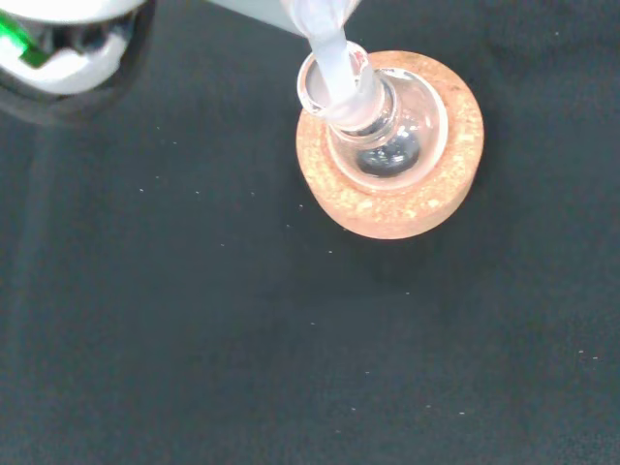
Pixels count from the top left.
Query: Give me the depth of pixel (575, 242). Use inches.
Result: It's 9.9 inches away.
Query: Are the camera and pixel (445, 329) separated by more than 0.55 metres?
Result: No
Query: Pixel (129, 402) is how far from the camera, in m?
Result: Looks like 0.266 metres.
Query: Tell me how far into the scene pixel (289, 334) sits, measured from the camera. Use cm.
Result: Depth: 26.3 centimetres.
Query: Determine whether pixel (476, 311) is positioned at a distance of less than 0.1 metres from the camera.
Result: No
